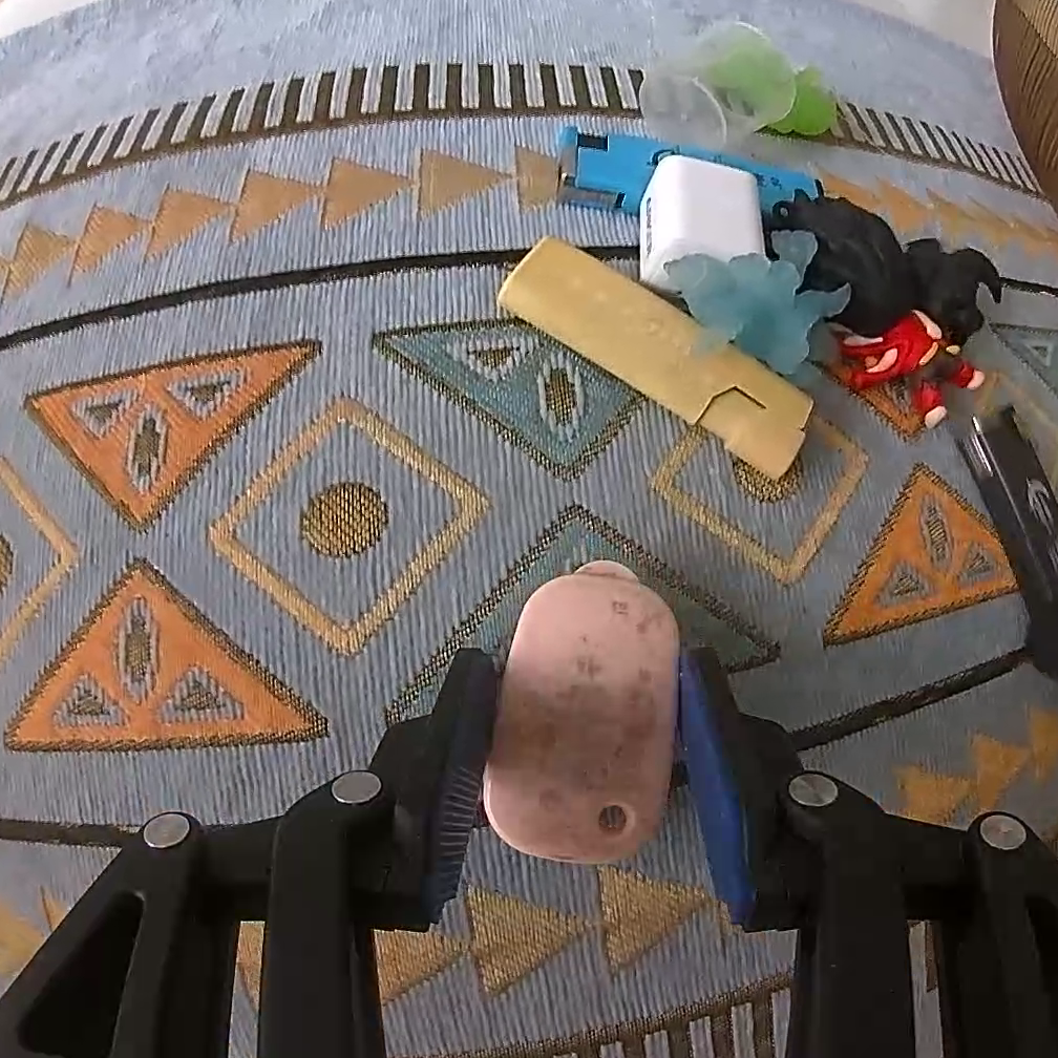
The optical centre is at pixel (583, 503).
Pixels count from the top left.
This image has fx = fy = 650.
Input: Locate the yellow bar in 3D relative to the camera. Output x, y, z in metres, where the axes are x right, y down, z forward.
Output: (-0.004, -0.047, 0.140)
